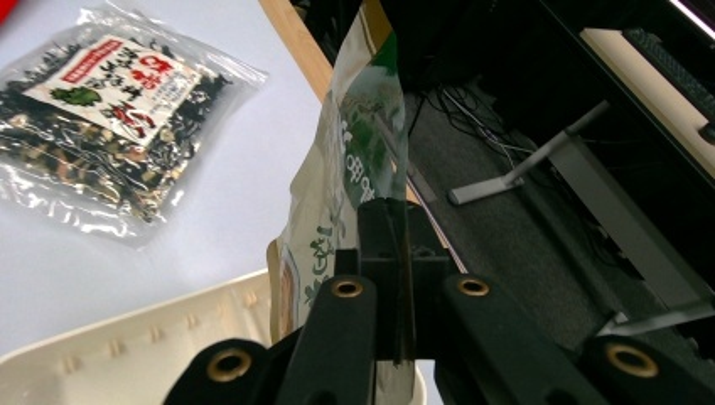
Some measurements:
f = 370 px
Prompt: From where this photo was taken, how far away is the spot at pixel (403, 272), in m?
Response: 0.08

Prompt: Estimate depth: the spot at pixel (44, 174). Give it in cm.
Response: 29

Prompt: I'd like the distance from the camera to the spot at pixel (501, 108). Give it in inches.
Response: 81

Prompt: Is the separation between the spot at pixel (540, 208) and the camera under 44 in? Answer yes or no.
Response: no

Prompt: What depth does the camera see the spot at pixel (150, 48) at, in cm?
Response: 40

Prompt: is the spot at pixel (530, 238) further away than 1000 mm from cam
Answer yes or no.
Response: yes

